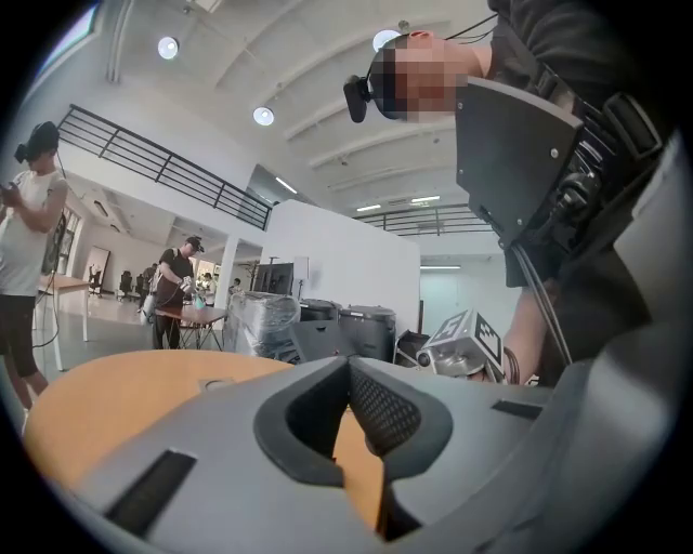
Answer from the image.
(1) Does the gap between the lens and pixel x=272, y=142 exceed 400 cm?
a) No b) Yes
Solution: b)
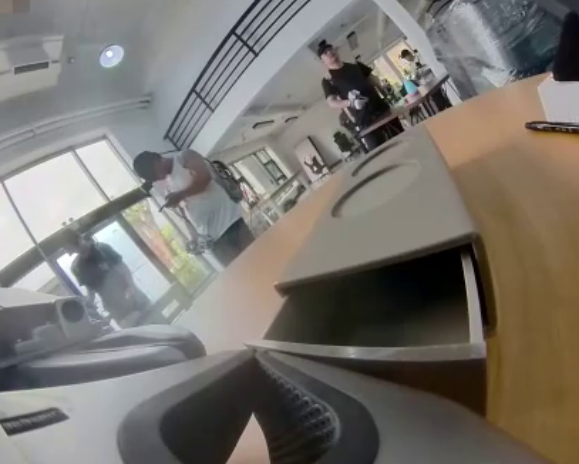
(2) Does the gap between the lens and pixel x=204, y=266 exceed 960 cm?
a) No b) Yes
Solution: a)
